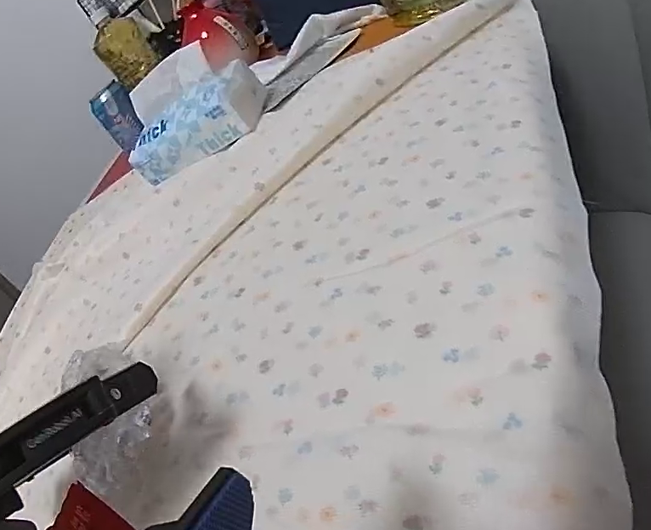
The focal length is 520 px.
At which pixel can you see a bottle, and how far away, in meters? (117, 442), 0.27m
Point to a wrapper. (92, 523)
